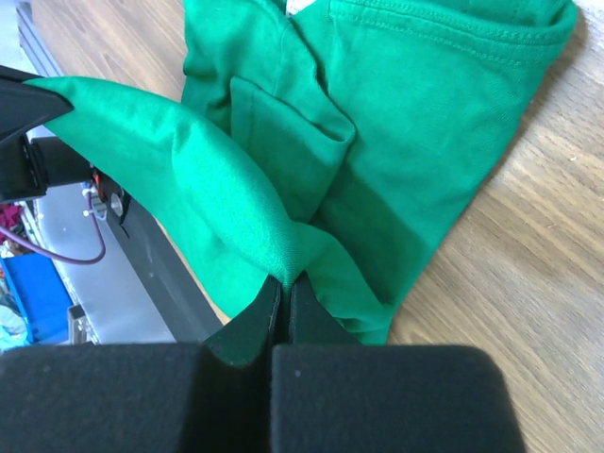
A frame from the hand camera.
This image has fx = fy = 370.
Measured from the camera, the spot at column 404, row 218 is 17.8cm away.
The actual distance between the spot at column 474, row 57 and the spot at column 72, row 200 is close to 66.4cm.
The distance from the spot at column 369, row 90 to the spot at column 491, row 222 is 8.1cm.
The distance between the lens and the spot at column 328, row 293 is 14.6cm.
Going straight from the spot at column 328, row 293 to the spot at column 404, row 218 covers 5.8cm.
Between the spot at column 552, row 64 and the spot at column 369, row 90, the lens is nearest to the spot at column 552, row 64.
